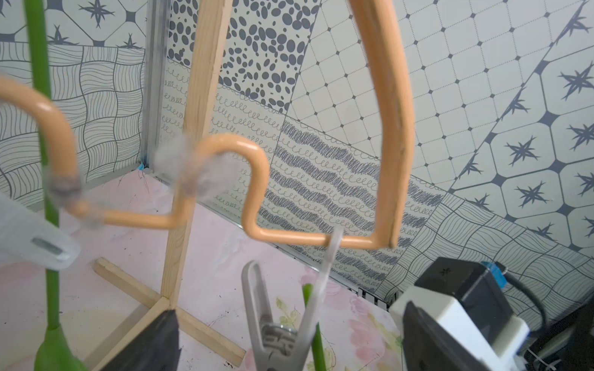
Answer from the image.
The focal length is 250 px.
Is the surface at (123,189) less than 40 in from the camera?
Yes.
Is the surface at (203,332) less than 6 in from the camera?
No.
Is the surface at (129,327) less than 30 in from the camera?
Yes.
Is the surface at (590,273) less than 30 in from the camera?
Yes.
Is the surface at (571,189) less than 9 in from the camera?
No.
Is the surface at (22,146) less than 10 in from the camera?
No.
